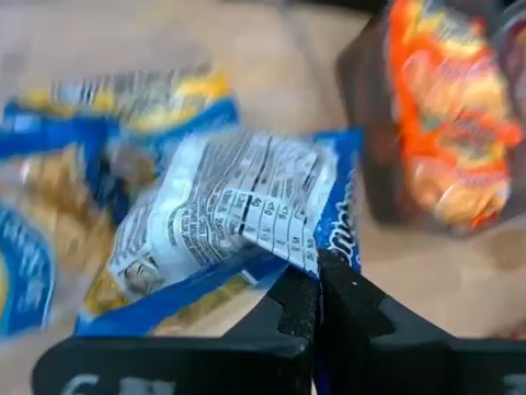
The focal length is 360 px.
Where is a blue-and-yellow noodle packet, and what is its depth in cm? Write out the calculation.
Position in the image: (19, 232)
Endpoints: (19, 127), (19, 333)
Size in the image = 333 - 127 = 206 px
True size ~ 10.2 cm
Depth = focal length * true size / size in the image = 360 * 10.2 / 206 = 17.8 cm
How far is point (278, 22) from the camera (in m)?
0.31
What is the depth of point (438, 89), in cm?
27.0
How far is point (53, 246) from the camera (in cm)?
17.2
